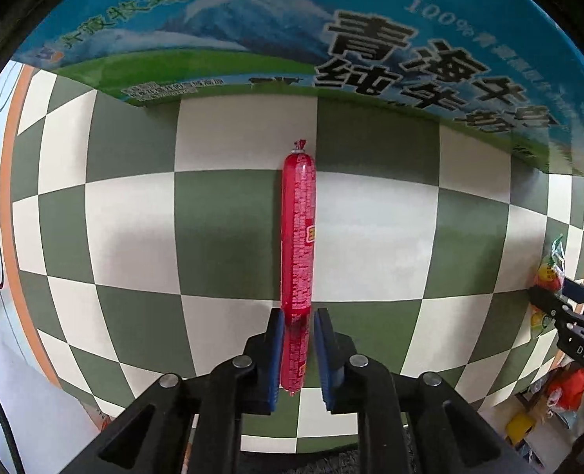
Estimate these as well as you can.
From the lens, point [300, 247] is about 10.9 centimetres away.
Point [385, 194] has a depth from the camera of 11.0 centimetres.
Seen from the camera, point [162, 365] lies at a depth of 13.0 centimetres.
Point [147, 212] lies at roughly 11.1 centimetres from the camera.
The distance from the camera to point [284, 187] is 10.6 centimetres.
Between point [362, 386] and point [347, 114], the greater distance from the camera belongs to point [347, 114].
